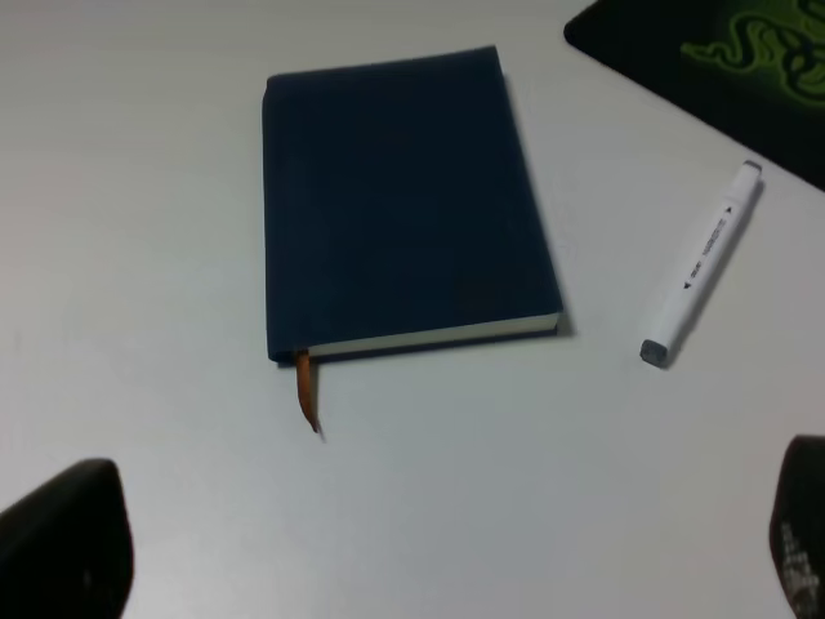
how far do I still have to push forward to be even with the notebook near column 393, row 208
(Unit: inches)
~13.2in
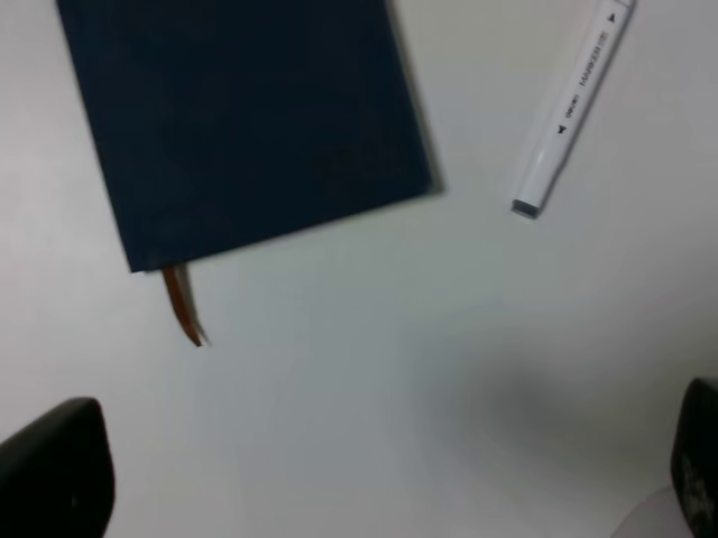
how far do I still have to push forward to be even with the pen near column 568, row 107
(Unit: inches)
~10.2in
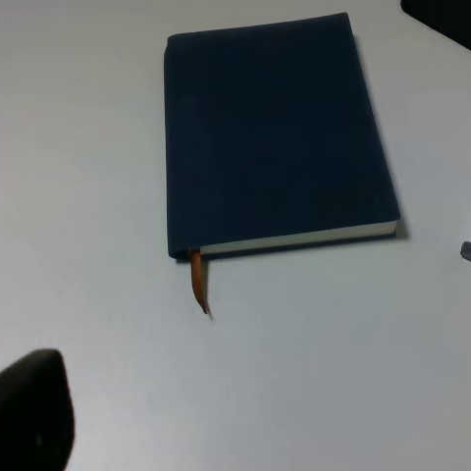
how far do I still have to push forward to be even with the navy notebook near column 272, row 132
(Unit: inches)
~13.1in
